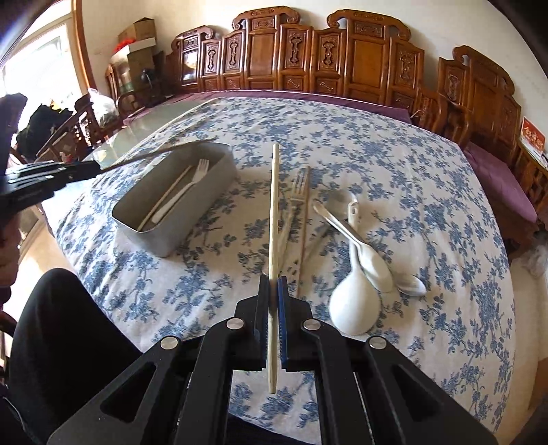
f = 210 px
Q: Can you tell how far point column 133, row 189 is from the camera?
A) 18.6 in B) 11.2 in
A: B)
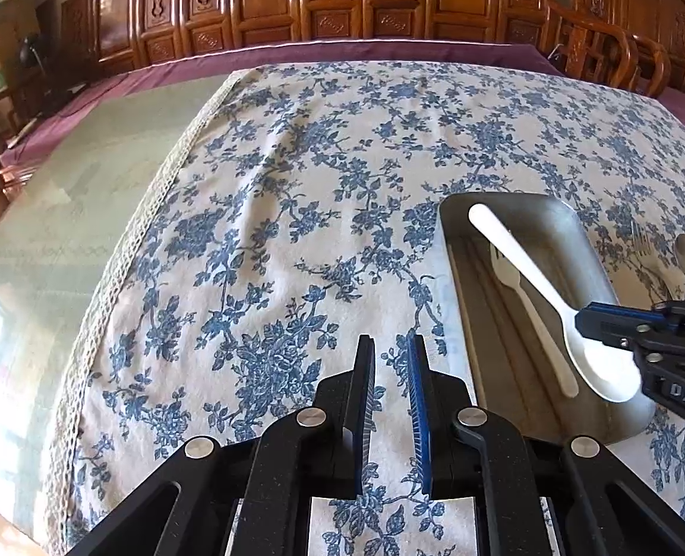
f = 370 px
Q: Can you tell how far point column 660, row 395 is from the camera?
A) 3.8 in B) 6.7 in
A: A)
